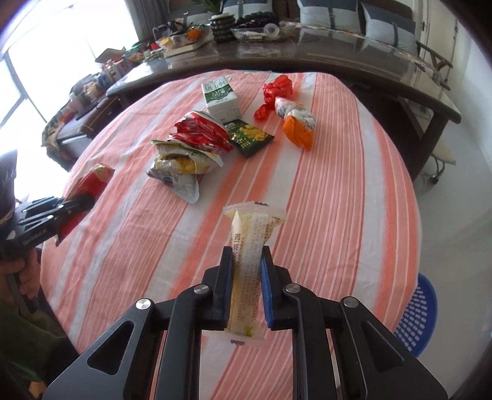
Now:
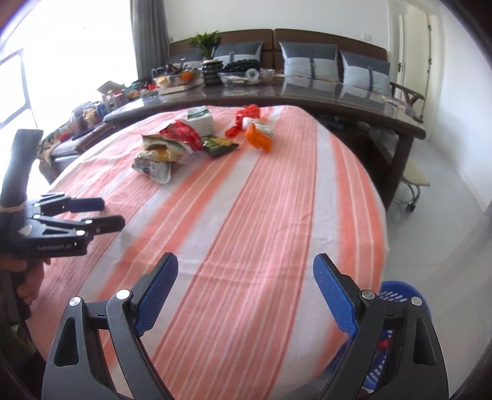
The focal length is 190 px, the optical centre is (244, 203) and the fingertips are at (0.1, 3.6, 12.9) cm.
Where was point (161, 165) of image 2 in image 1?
[186, 177]
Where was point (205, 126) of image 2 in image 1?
[230, 110]
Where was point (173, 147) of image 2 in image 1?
[197, 158]
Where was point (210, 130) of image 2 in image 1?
[236, 114]
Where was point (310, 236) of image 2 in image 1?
[355, 279]
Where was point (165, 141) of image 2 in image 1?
[187, 149]
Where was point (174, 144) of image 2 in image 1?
[199, 154]
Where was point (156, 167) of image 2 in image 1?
[179, 179]
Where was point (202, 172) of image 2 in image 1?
[236, 181]
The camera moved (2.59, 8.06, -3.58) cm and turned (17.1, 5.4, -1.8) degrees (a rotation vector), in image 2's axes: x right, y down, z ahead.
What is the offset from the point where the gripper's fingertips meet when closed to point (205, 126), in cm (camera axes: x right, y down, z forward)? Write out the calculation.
Match in image 1: (230, 110)
Lens distortion: small
Corrected for the turn = (230, 110) rotated by (-17.1, -5.4, 1.8) degrees = (216, 172)
Parallax in y = 172 - 126 = 46 px
Pixels from centre = 172 - 203 = -31 px
Depth = (focal length * move down - pixels from centre * move ahead) / parallax = (190 * 8.06 - (-31) * (-3.58)) / 46 = (1531.4 - 110.98) / 46 = 1420.42 / 46 = 30.9 cm
Right of the camera ~ -6.8 cm
Down from the camera ~ -13.6 cm
From the fingertips = (right, down, depth) - fingertips = (-6.8, -13.6, 30.9) - (0.1, 3.6, 12.9) = (-6.9, -17.2, 18.0) cm
Would the fingertips close on that exact spot? no
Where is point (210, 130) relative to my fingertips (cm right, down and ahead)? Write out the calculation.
Match in image 1: (236, 114)
Lens distortion: small
Corrected for the turn = (236, 114) rotated by (-17.1, -5.4, 1.8) degrees = (221, 175)
Parallax in y = 175 - 130 = 45 px
Pixels from centre = 175 - 203 = -28 px
Depth = (focal length * move down - pixels from centre * move ahead) / parallax = (190 * 8.06 - (-28) * (-3.58)) / 45 = (1531.4 - 100.24) / 45 = 1431.16 / 45 = 31.8 cm
Right of the camera ~ -5.9 cm
Down from the camera ~ -13.1 cm
From the fingertips = (right, down, depth) - fingertips = (-5.9, -13.1, 31.8) - (0.1, 3.6, 12.9) = (-6.0, -16.7, 18.9) cm
Would the fingertips close on that exact spot? no
